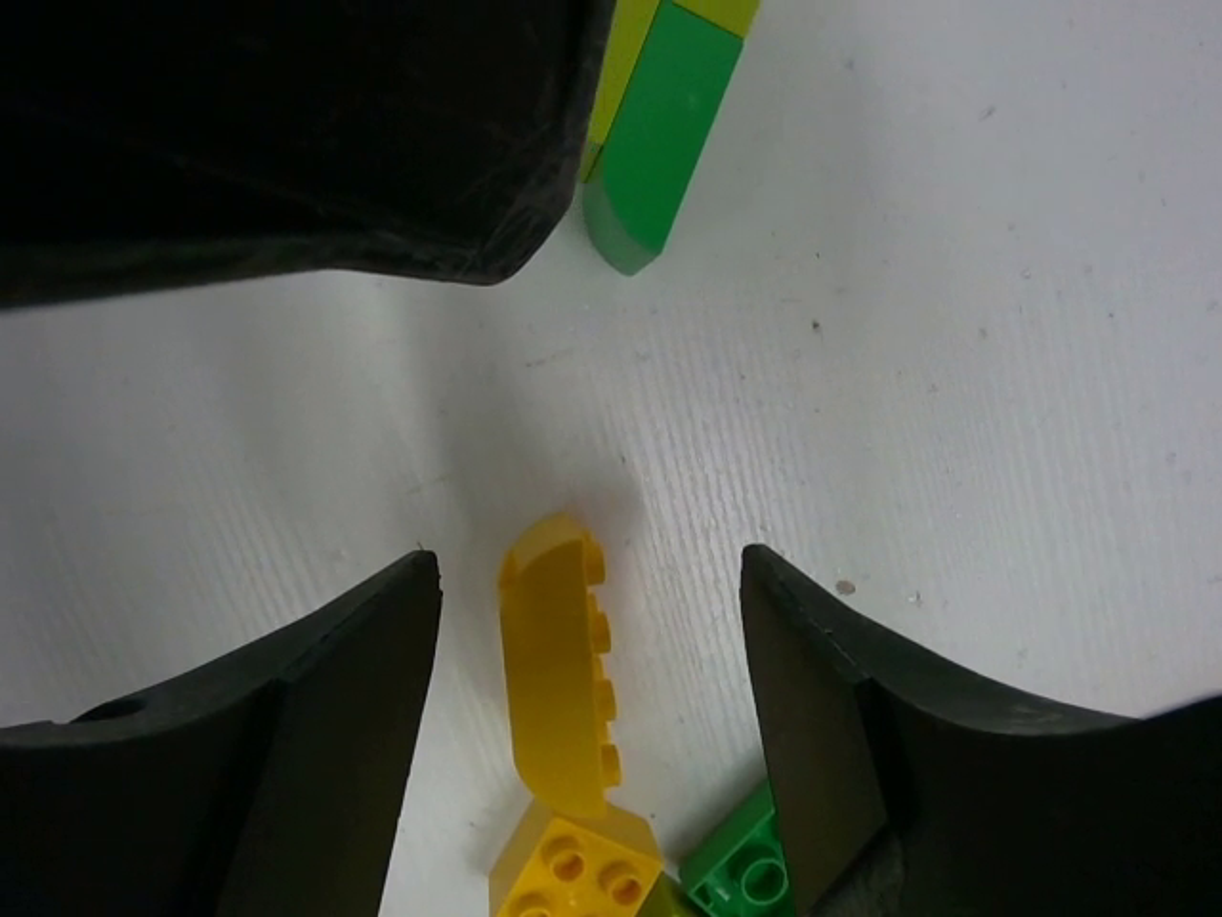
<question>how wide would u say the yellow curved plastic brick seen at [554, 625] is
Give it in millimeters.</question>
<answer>approx. 20 mm</answer>
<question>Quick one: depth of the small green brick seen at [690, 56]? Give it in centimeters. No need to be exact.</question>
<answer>approx. 15 cm</answer>
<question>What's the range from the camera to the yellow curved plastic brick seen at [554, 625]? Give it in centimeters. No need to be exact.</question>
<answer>approx. 16 cm</answer>
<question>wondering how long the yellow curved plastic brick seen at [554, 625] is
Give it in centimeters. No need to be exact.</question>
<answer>approx. 6 cm</answer>
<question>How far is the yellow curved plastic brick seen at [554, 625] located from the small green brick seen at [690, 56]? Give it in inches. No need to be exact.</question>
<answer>approx. 5 in</answer>
